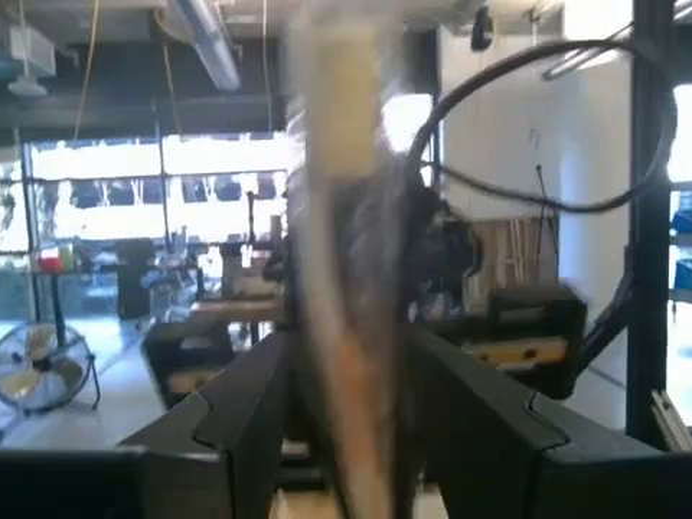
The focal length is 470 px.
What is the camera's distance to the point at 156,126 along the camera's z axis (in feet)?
14.643

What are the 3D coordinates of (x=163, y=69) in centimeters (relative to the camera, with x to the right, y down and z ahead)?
(-179.6, -186.1, 446.3)

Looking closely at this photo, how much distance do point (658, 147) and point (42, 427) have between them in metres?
3.294

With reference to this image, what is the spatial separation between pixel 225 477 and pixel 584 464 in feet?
0.131

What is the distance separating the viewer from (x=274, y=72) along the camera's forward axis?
4550 millimetres

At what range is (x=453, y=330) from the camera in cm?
20.1

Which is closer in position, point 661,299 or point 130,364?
point 661,299

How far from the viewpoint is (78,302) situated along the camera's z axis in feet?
13.723

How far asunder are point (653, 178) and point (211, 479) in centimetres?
69.0

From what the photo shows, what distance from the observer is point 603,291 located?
13.712 ft

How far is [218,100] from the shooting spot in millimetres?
4513

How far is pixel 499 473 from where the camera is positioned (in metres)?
0.068

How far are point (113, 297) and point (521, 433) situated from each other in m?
4.704

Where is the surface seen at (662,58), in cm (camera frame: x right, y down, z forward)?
(37.4, -23.9, 57.8)

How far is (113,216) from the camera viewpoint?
440.9 cm

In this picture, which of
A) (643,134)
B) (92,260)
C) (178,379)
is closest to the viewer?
(178,379)

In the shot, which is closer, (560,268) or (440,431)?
(440,431)
